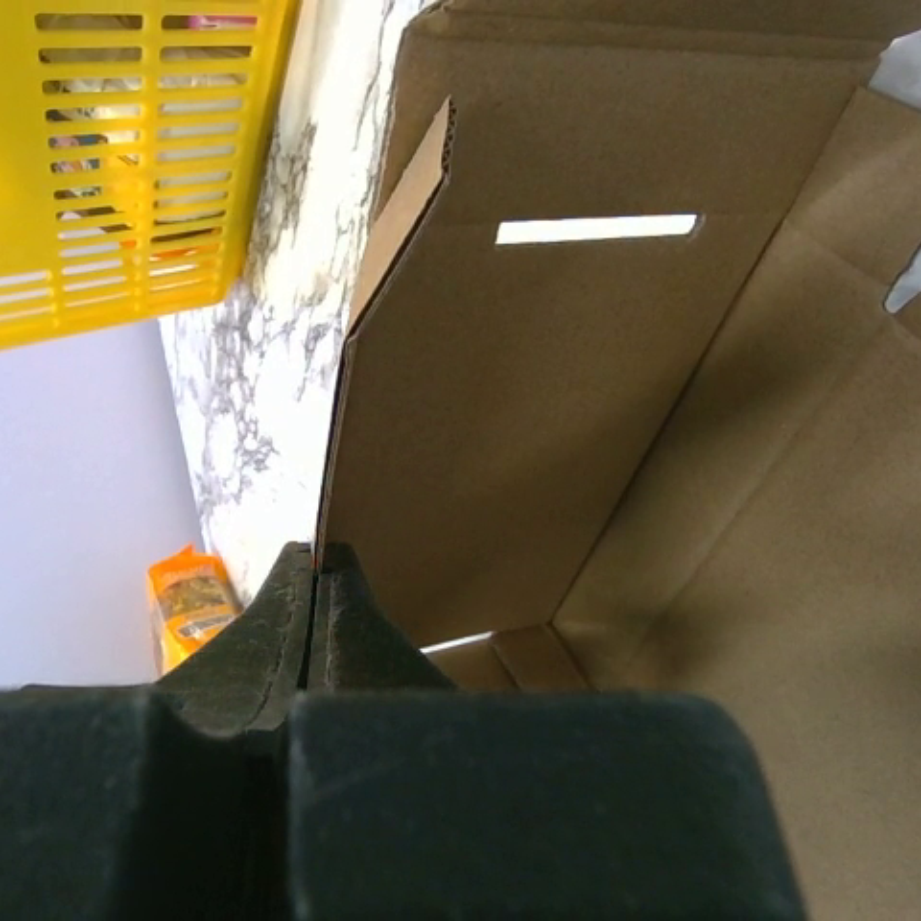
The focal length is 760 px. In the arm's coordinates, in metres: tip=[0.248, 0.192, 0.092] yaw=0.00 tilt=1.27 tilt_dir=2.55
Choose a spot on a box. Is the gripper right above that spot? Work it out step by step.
Box: at (659, 459)
Where the gripper would land: (652, 506)
Gap right in the image ≈ 0.000 m
Gap up in the image ≈ 0.011 m
Image right, in the arm's axes = (cos(yaw), sin(yaw)) = (cos(0.00), sin(0.00)) = (1.000, 0.000)
Image up, in the arm's axes = (-sin(yaw), cos(yaw)) = (0.000, 1.000)
Move = gap right * image right + gap up * image up = 0.000 * (1.000, 0.000) + 0.011 * (0.000, 1.000) = (0.000, 0.011) m
Target = tip + move = (0.248, 0.192) + (0.000, 0.011) = (0.248, 0.203) m
Distance to move = sqrt(0.000^2 + 0.011^2) = 0.011 m
Lined up (within 0.02 m)? 0.011 < 0.02, so yes
